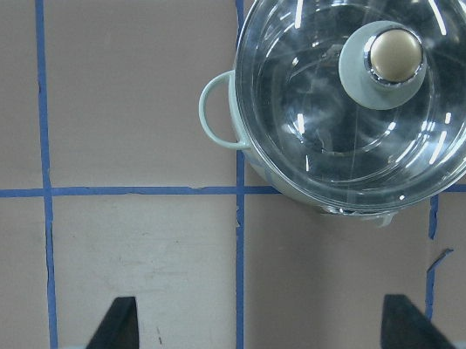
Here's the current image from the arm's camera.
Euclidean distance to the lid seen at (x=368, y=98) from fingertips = 0.226 meters
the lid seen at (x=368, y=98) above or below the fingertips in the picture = above
